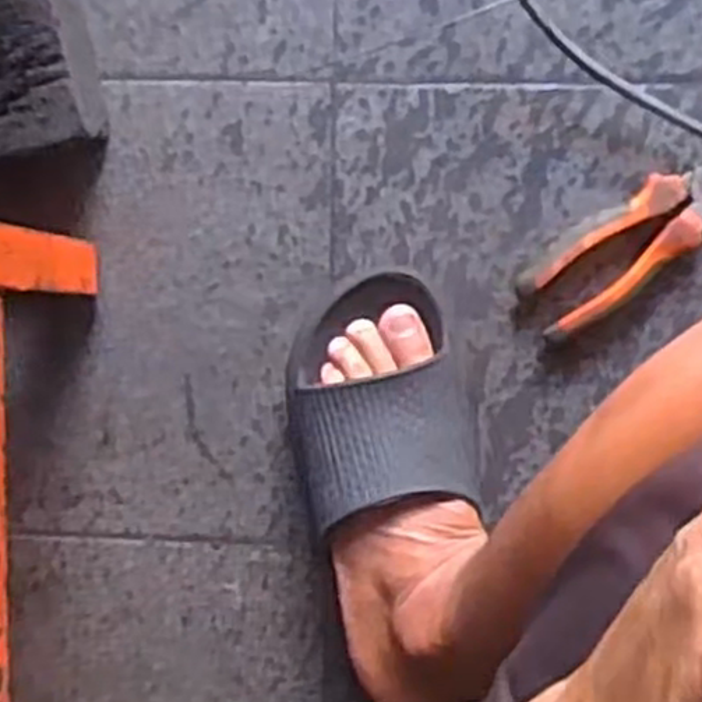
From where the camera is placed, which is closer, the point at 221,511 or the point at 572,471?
the point at 572,471

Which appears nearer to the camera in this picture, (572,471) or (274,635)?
(572,471)

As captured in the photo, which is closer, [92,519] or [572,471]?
[572,471]

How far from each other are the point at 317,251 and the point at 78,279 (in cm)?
14.8

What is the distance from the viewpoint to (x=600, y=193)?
0.63 m

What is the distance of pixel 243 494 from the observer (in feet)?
2.22

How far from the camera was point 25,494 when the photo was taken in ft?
2.31

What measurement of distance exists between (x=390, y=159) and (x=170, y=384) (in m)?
0.20

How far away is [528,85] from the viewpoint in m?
0.63

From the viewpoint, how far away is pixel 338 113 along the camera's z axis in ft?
2.13

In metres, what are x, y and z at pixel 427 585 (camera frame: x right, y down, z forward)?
(0.043, 0.132, 0.567)

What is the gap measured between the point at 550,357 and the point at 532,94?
0.538ft

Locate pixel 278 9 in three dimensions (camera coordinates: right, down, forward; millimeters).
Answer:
(-45, -214, 649)

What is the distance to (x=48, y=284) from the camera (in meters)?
0.60

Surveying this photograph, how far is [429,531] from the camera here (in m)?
0.58

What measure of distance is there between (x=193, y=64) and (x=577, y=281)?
0.913 feet

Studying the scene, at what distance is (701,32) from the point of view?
2.004 ft

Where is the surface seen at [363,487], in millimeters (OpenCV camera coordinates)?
(8, 80, 592)

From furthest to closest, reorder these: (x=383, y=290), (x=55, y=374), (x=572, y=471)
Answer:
1. (x=55, y=374)
2. (x=383, y=290)
3. (x=572, y=471)

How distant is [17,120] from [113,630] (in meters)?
0.34

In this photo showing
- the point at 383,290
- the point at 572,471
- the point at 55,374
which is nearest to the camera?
the point at 572,471

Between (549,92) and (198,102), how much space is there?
0.22m

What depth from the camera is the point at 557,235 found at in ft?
2.07
